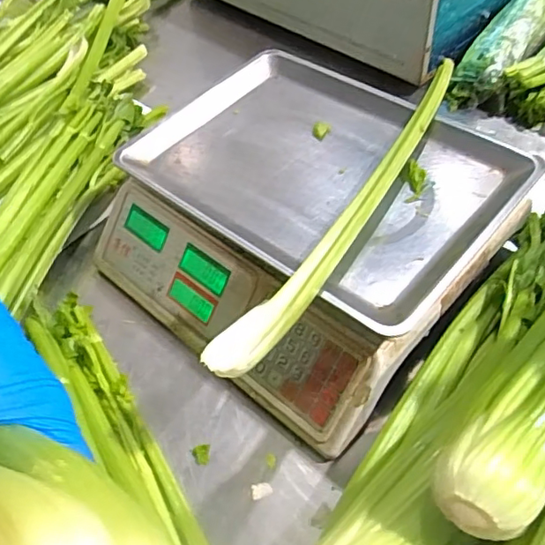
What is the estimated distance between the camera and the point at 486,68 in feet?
2.404

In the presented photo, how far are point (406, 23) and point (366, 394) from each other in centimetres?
49.3

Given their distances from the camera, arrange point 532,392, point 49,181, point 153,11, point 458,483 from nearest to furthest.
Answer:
point 458,483, point 532,392, point 49,181, point 153,11

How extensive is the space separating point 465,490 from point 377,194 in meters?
0.245

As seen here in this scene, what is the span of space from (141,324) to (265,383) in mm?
151

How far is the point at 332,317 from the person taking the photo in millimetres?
471

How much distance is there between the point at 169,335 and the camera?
22.40 inches

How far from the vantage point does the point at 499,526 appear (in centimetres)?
32.1

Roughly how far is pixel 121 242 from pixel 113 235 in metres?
0.015

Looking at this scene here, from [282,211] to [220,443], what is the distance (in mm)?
215

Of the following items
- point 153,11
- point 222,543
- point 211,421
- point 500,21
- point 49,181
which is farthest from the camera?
point 153,11

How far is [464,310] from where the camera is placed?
51.1 cm

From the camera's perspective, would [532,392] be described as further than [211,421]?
No

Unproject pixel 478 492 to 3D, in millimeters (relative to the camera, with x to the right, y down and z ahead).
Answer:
(115, 123, 326)

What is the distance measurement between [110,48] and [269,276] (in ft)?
1.811

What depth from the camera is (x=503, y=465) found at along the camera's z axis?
0.330m

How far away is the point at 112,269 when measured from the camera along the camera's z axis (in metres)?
0.615

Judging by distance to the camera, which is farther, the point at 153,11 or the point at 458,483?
the point at 153,11

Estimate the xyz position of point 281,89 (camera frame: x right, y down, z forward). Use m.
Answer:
(0.010, -0.204, 0.652)

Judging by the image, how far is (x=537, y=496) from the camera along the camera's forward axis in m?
0.322

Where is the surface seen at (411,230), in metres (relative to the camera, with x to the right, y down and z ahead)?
(0.120, -0.036, 0.506)

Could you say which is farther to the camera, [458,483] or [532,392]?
[532,392]

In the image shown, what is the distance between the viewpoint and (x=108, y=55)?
2.861 ft
